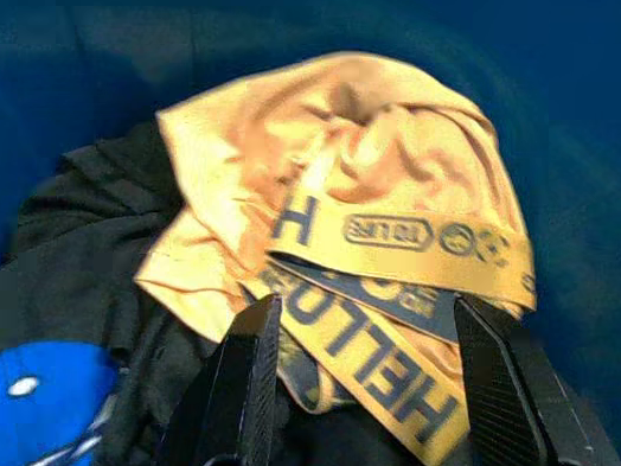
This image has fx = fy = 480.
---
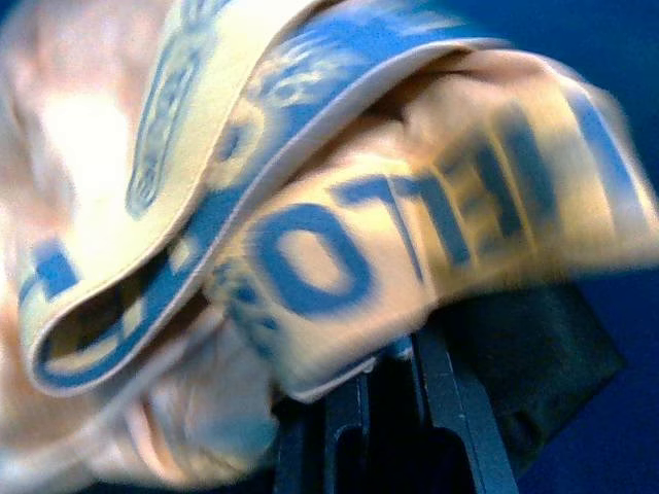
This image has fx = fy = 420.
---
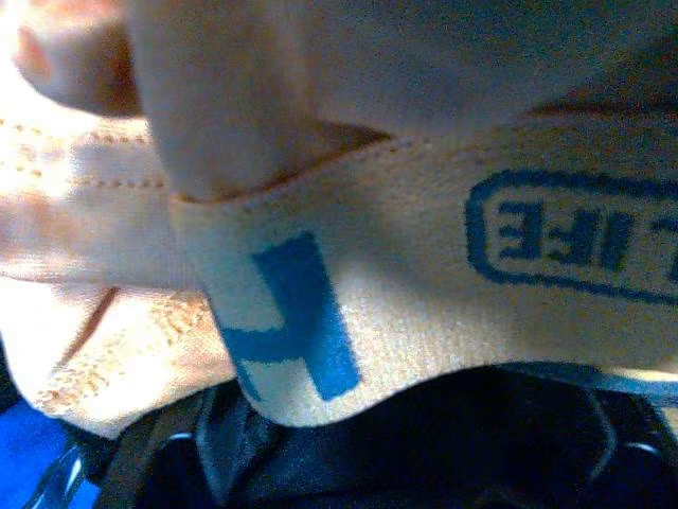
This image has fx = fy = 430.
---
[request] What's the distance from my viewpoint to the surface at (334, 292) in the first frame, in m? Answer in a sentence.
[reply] Relative to the camera, the surface at (334, 292) in the first frame sits at a depth of 0.19 m.
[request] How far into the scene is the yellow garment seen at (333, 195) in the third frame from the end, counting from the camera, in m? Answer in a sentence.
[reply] The picture puts the yellow garment seen at (333, 195) in the third frame from the end at a depth of 0.20 m.
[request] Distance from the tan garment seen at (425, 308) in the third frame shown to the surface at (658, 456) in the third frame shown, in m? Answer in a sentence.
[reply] From the surface at (658, 456) in the third frame shown to the tan garment seen at (425, 308) in the third frame shown it is 0.04 m.
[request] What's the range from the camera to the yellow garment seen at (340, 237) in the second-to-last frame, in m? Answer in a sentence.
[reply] Looking through the camera, the yellow garment seen at (340, 237) in the second-to-last frame is about 0.06 m away.
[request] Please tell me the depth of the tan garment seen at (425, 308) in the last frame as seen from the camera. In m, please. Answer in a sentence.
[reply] The distance from the camera to the tan garment seen at (425, 308) in the last frame comes out to 0.06 m.
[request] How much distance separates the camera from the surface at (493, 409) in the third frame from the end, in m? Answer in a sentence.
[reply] The distance from the camera to the surface at (493, 409) in the third frame from the end is 0.08 m.
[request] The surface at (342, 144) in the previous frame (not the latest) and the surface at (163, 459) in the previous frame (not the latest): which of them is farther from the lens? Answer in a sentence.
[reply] Comparing the surface at (163, 459) in the previous frame (not the latest) and the surface at (342, 144) in the previous frame (not the latest), the more distant object is the surface at (163, 459) in the previous frame (not the latest).
